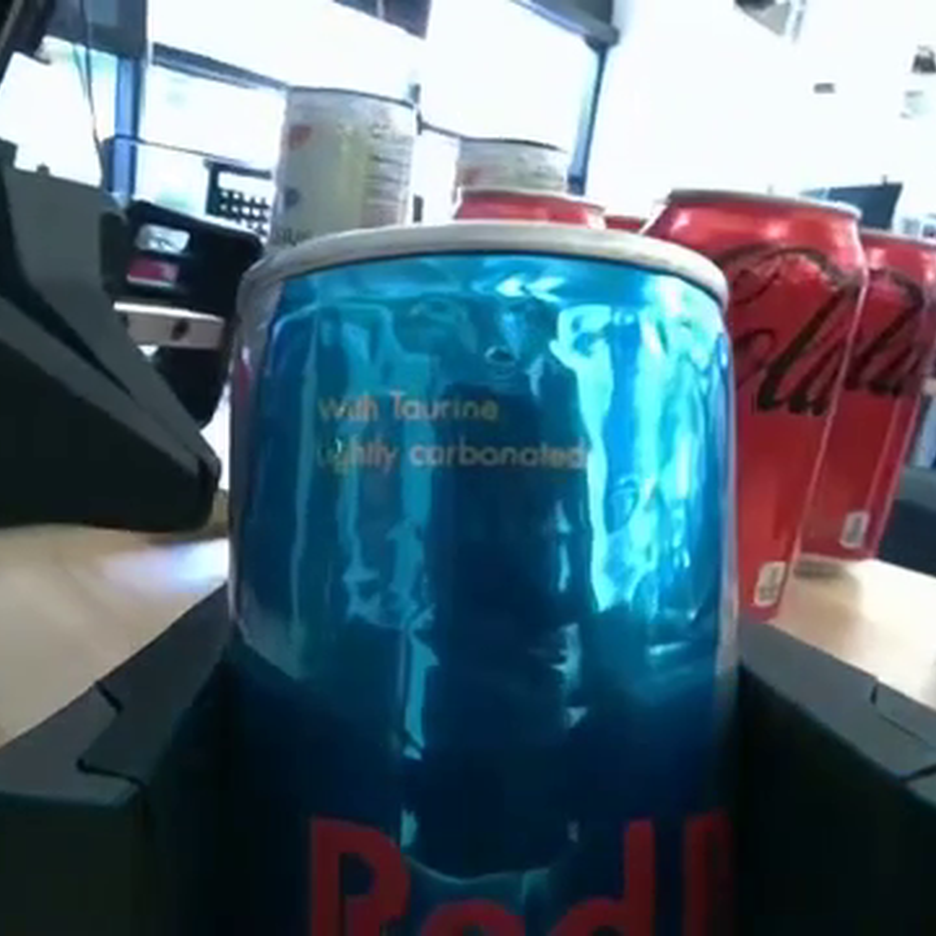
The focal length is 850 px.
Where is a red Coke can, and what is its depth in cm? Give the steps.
Position in the image: (908, 287)
Edge pixels: (849, 560), (912, 236)
Apparent size = √((912 - 849)² + (560 - 236)²) = 330 px
Real size ≈ 11.6 cm
Depth = focal length × real size / apparent size = 850 × 11.6 / 330 = 29.9 cm
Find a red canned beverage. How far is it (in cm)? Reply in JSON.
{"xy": [781, 243], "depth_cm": 21.5}
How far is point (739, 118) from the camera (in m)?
4.054
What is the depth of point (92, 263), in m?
0.136
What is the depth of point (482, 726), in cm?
6.4
